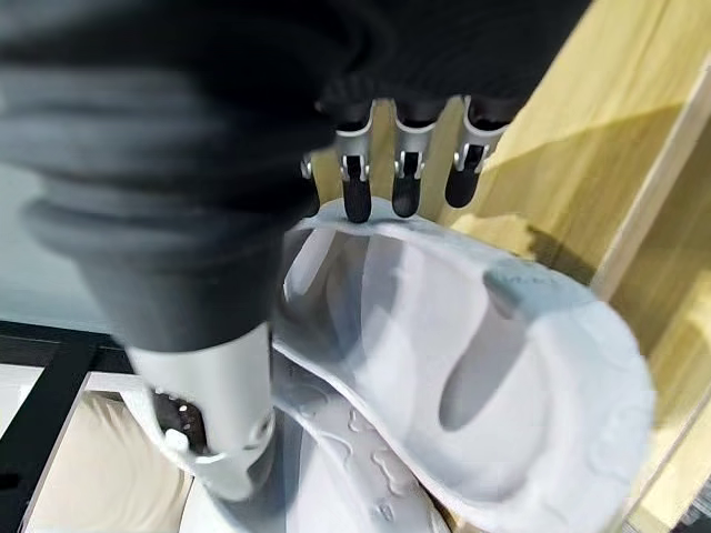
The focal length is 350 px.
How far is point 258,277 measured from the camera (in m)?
0.064

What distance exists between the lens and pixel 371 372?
187 mm

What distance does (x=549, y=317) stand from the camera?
12.5 centimetres

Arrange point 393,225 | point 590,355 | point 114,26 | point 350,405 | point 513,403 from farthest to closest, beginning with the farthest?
point 350,405 > point 393,225 > point 513,403 > point 590,355 > point 114,26

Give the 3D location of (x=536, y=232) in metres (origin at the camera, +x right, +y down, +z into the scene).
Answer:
(0.094, -0.025, 0.167)

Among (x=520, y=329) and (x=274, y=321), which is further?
(x=274, y=321)

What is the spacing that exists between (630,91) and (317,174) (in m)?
0.181

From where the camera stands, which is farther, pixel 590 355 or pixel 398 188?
pixel 398 188

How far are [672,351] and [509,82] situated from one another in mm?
119

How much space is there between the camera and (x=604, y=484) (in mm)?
108

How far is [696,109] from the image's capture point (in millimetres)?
124

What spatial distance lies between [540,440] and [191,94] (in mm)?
139

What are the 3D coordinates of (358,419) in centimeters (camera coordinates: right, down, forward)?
(1.0, 7.2, 18.8)

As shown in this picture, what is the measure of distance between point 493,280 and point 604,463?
0.221 feet

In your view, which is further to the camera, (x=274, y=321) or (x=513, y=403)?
(x=274, y=321)

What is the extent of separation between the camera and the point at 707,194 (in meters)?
0.121

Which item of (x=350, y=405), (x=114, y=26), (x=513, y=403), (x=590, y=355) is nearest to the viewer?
(x=114, y=26)

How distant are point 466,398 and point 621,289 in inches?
2.98

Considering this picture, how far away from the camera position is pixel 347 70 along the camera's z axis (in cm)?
6.4

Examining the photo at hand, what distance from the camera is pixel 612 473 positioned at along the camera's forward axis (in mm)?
108

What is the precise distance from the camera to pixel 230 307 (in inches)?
2.48

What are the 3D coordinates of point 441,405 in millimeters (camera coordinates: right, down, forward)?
(48, 57, 165)
